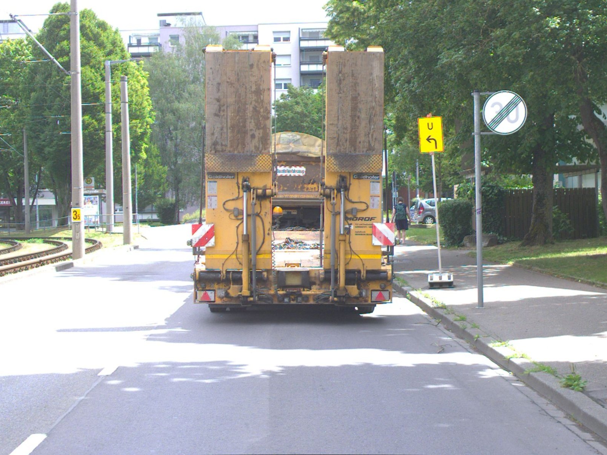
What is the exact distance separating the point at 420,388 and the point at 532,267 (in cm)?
1672

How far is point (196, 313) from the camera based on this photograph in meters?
18.4

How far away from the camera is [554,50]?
2275 centimetres

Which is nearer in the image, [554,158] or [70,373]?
[70,373]

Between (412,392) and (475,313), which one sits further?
(475,313)

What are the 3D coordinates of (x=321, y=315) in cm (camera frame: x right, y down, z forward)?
(26, 123, 1829)

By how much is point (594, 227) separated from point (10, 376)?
2983 cm

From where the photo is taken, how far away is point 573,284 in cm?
2182

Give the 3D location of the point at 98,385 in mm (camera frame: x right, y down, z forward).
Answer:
(-1761, 1353, 11191)

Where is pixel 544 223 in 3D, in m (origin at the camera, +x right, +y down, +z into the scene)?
(7.27, -0.12, 39.28)

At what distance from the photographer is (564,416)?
9.60 meters

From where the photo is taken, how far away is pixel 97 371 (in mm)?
12202

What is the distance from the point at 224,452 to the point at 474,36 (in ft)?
59.7

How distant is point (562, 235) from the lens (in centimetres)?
3357

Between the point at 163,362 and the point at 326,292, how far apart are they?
12.7 feet

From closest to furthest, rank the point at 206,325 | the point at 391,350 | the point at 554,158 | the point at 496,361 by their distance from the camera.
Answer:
the point at 496,361 < the point at 391,350 < the point at 206,325 < the point at 554,158

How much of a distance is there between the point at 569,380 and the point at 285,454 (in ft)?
11.5

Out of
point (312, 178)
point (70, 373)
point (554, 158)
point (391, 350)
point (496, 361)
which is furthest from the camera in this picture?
point (554, 158)

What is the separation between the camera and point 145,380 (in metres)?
11.3

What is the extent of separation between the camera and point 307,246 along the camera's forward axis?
775 inches

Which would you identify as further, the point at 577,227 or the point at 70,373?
the point at 577,227

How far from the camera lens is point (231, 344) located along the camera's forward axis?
1443 centimetres

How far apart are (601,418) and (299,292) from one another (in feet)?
24.5
